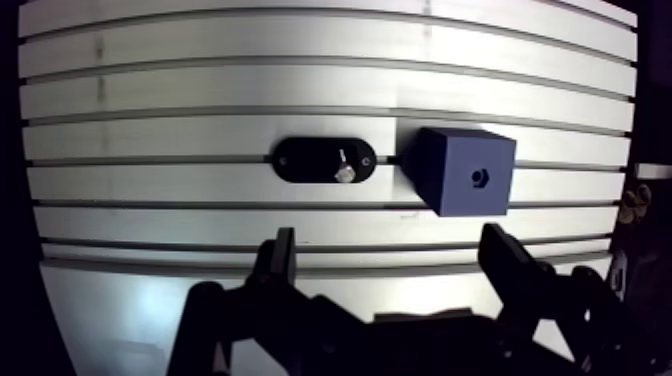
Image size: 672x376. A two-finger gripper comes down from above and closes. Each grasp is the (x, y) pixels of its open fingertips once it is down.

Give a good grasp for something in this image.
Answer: [[321, 190], [323, 127]]

